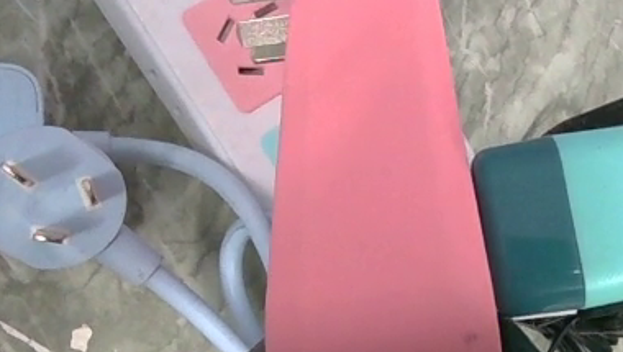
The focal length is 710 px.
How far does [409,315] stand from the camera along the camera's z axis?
0.09 m

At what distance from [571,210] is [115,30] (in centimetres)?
17.5

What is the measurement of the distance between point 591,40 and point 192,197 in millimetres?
189

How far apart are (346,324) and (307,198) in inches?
0.88

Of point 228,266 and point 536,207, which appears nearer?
point 536,207

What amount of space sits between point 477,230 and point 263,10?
0.15 metres

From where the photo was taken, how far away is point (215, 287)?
0.820 ft

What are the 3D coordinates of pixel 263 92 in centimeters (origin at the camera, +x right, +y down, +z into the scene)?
(-1.4, -2.5, 22.5)

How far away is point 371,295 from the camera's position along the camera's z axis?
8.9 centimetres

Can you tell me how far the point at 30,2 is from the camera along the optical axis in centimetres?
23.3

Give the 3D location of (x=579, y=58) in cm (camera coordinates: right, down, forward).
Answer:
(12.0, -5.4, 30.7)

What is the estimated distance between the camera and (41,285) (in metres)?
0.23

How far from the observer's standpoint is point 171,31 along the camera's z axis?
0.22 meters

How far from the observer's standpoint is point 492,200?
10.2 cm

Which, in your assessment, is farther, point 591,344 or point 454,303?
point 591,344

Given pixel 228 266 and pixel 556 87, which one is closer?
pixel 228 266

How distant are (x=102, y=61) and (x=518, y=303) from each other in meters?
0.18

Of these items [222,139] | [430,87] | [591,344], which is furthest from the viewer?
[591,344]

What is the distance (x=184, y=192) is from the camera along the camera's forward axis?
247 mm

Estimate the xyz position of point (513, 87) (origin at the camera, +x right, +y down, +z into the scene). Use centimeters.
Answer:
(8.6, -3.8, 29.4)

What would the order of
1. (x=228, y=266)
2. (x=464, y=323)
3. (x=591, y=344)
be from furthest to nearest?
1. (x=591, y=344)
2. (x=228, y=266)
3. (x=464, y=323)

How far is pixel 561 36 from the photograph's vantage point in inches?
11.95

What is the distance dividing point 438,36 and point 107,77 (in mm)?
142
